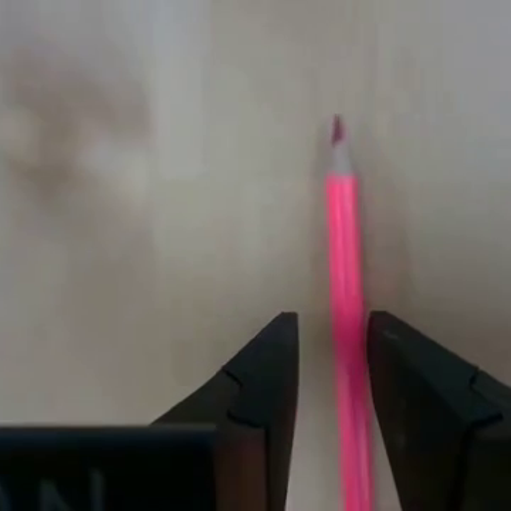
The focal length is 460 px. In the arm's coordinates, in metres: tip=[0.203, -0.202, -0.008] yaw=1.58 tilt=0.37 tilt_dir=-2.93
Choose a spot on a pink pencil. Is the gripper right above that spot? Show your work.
Pink pencil: pixel (342, 256)
Where the gripper would land: (330, 340)
Error right in the image ~ 0.003 m
Error up in the image ~ 0.021 m
Image right, in the arm's axes = (cos(yaw), sin(yaw)) = (cos(1.58), sin(1.58)) = (-0.009, 1.000)
Image up, in the arm's axes = (-sin(yaw), cos(yaw)) = (-1.000, -0.009)
Move = error right * image right + error up * image up = 0.003 * (-0.009, 1.000) + 0.021 * (-1.000, -0.009) = (-0.021, 0.003) m
Target = tip + move = (0.203, -0.202) + (-0.021, 0.003) = (0.182, -0.199) m
Distance to move = sqrt((-0.021)**2 + 0.003**2) = 0.021 m
Lined up (within 0.02 m)? 0.021 >= 0.02, so no
